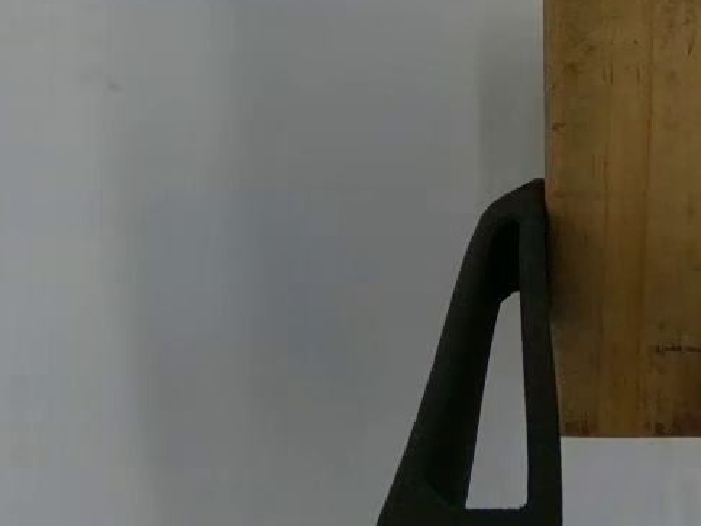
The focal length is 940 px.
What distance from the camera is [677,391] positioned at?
12.1 cm

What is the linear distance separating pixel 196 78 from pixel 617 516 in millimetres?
126

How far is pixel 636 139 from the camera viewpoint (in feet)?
0.374

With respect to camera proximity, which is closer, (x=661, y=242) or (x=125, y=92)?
(x=661, y=242)

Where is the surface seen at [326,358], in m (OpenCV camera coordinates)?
(-0.004, 0.020, 0.201)

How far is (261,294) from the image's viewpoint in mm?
201

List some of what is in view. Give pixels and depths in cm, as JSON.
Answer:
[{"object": "slab", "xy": [671, 190], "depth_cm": 11.4}]

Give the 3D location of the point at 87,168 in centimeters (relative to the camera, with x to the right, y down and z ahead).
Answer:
(-5.0, -1.9, 20.2)

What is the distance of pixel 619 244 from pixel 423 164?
79mm

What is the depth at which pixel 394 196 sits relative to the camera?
19.5cm

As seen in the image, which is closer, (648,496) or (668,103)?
(668,103)

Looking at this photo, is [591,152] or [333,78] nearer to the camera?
[591,152]

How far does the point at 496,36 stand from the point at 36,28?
0.293 ft

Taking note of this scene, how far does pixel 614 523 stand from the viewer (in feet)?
0.646

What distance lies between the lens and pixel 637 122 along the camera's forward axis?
0.113 metres

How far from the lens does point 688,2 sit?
10.8 centimetres

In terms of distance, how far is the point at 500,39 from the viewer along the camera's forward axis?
0.187 metres
